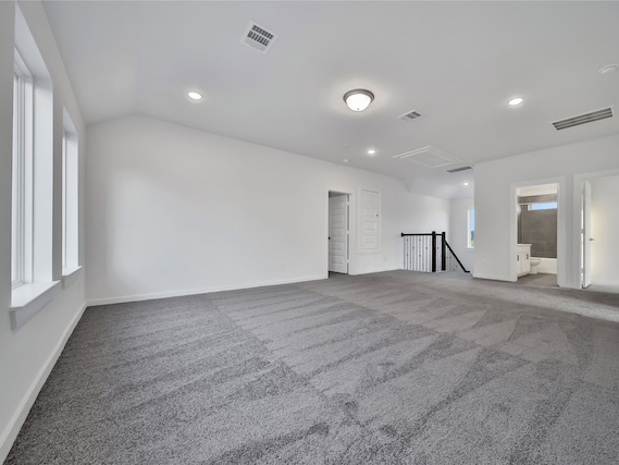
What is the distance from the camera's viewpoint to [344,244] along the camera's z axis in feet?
21.4

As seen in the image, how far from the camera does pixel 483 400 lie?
143cm

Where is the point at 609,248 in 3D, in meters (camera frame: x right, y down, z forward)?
(6.06, 0.33, 4.82)

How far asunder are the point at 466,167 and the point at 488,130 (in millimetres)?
2237

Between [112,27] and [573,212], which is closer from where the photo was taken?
[112,27]

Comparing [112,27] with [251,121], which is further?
[251,121]

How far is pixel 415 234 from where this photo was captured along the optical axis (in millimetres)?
7448

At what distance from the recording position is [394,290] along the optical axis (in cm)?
446

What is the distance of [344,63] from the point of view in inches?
102

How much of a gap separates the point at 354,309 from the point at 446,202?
7715mm

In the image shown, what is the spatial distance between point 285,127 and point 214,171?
4.66 ft

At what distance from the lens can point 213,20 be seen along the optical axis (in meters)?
2.16

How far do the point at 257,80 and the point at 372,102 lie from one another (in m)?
1.46

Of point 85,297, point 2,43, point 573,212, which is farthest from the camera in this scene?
point 573,212

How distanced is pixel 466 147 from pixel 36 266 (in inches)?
237

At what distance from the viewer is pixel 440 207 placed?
29.1 ft

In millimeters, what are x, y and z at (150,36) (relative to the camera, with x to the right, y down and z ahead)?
(-1370, -1706, 2355)

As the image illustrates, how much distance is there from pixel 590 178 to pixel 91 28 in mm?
7012

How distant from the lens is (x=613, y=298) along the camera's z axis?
3.61 metres

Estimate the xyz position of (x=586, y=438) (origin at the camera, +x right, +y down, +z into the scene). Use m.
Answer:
(1.32, 0.97, 1.14)

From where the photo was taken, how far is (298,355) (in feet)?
6.85

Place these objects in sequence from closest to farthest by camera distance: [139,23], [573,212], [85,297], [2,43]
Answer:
[2,43] → [139,23] → [85,297] → [573,212]
